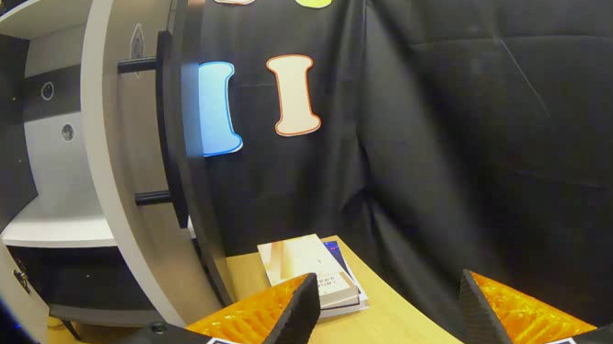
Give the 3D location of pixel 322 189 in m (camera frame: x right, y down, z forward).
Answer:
(0.058, 0.072, 1.077)

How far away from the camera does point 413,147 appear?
86.9cm

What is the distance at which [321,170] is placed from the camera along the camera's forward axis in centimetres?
106.5

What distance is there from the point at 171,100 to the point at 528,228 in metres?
0.781

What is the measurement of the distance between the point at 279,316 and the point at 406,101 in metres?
0.893

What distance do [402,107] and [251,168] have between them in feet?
1.787

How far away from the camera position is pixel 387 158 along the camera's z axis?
96.3cm

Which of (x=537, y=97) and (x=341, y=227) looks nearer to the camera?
(x=537, y=97)

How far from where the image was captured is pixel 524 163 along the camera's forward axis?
52.2 centimetres

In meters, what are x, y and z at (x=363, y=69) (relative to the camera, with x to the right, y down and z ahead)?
(0.195, -0.432, 1.002)

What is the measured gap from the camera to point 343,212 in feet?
3.693

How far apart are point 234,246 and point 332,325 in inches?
18.94

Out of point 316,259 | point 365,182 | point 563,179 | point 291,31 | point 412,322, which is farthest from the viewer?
point 365,182

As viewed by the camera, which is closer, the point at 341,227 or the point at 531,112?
the point at 531,112

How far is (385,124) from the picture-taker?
37.35 inches

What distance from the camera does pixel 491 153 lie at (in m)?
0.603

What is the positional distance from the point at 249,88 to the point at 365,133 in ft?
1.473

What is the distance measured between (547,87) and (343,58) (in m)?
0.745

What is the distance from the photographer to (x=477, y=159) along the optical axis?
655 mm

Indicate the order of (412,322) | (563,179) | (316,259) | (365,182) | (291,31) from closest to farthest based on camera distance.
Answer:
(563,179)
(412,322)
(316,259)
(291,31)
(365,182)

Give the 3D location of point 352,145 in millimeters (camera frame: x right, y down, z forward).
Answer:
(170, -111, 1075)

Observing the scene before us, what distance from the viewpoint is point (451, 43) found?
640mm

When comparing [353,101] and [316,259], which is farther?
[353,101]
